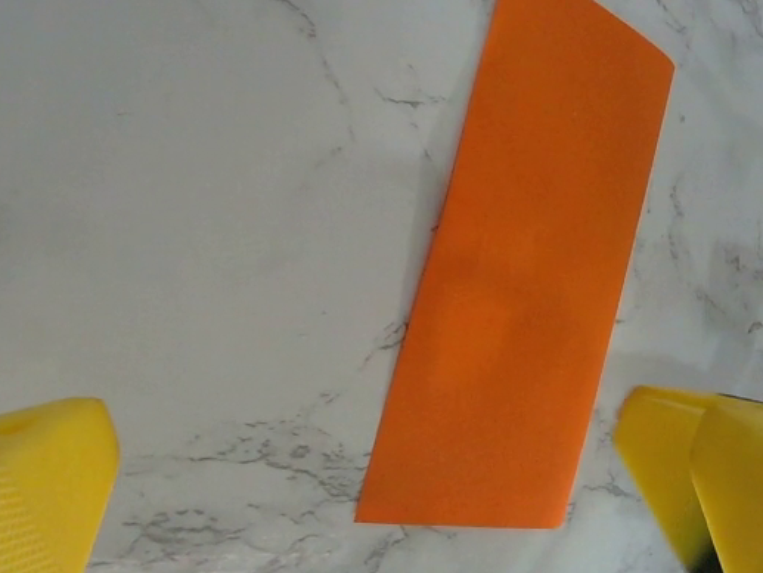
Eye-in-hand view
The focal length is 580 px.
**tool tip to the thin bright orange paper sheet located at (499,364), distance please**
Approx. 4.6 inches

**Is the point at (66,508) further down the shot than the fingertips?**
Yes

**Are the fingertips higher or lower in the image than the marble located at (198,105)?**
Lower

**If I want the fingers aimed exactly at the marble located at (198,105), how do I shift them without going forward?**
Left: 2.0 inches, up: 1.4 inches

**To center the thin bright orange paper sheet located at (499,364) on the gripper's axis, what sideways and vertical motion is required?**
Right: 1.3 inches, down: 2.4 inches

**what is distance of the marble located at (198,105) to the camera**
Approx. 5.6 inches

